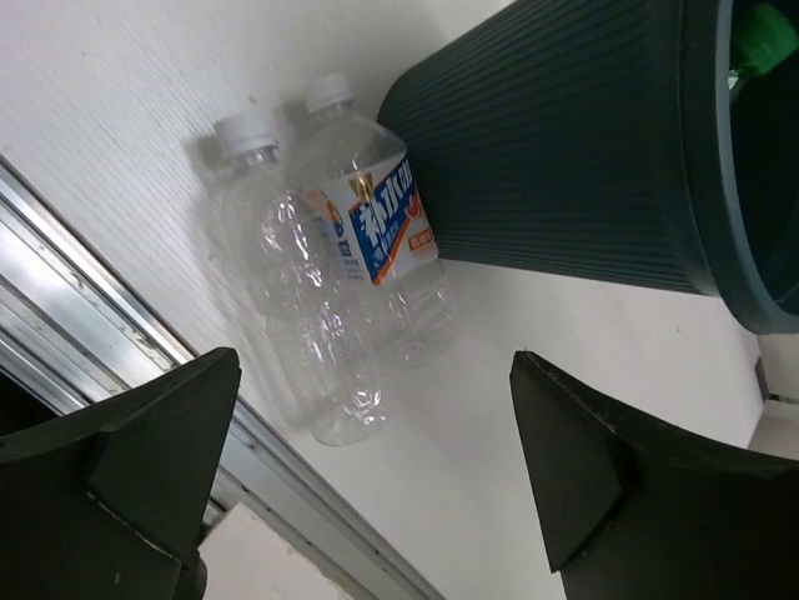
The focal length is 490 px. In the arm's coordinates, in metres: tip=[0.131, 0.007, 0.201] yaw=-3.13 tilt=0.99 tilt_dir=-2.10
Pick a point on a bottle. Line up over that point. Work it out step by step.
Bottle: pixel (279, 250)
Where the gripper would land: (187, 310)
Offset right in the image ≈ 0.036 m
Offset up in the image ≈ 0.036 m
Image right, in the arm's axes = (cos(yaw), sin(yaw)) = (cos(-3.13), sin(-3.13)) = (-1.000, -0.012)
Image up, in the arm's axes = (-sin(yaw), cos(yaw)) = (0.012, -1.000)
Move = offset right × image right + offset up × image up = 0.036 × (-1.000, -0.012) + 0.036 × (0.012, -1.000) = (-0.036, -0.036) m
Goal = tip + move = (0.131, 0.007) + (-0.036, -0.036) = (0.095, -0.029) m
Distance to move = √((-0.036)² + (-0.036)²) = 0.051 m
Already lined up (within 0.02 m)? 0.051 ≥ 0.02, so no
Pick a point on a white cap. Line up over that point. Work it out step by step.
White cap: pixel (328, 90)
Where the gripper would land: (187, 310)
Offset right in the image ≈ 0.075 m
Offset up in the image ≈ 0.134 m
Image right, in the arm's axes = (cos(yaw), sin(yaw)) = (cos(-3.13), sin(-3.13)) = (-1.000, -0.012)
Image up, in the arm's axes = (-sin(yaw), cos(yaw)) = (0.012, -1.000)
Move = offset right × image right + offset up × image up = 0.075 × (-1.000, -0.012) + 0.134 × (0.012, -1.000) = (-0.073, -0.135) m
Goal = tip + move = (0.131, 0.007) + (-0.073, -0.135) = (0.058, -0.128) m
Distance to move = √((-0.073)² + (-0.135)²) = 0.153 m
Already lined up (within 0.02 m)? 0.153 ≥ 0.02, so no
